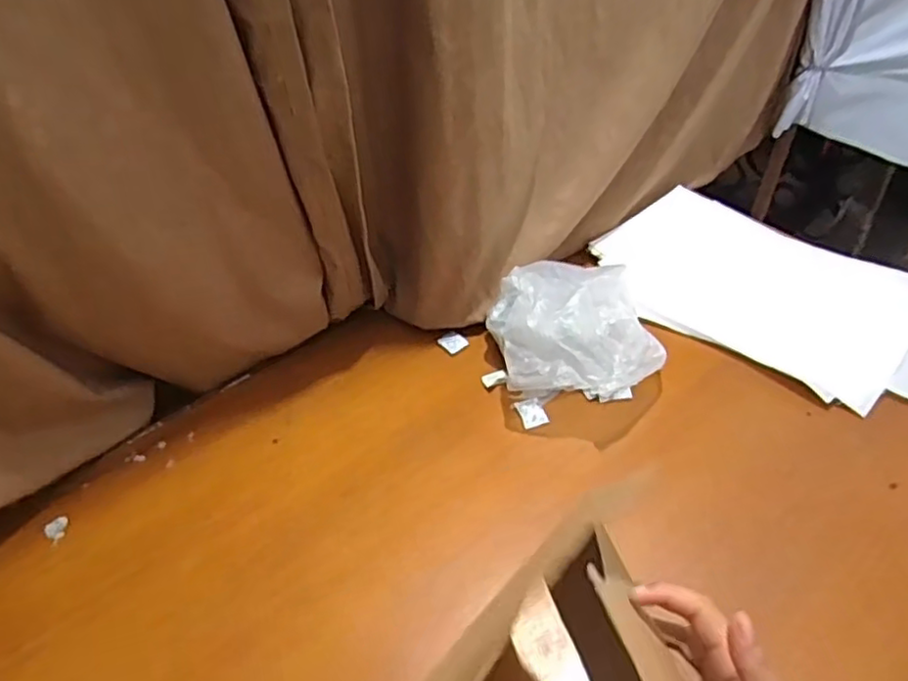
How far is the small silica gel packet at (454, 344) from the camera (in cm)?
89.7
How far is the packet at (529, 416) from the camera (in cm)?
81.0
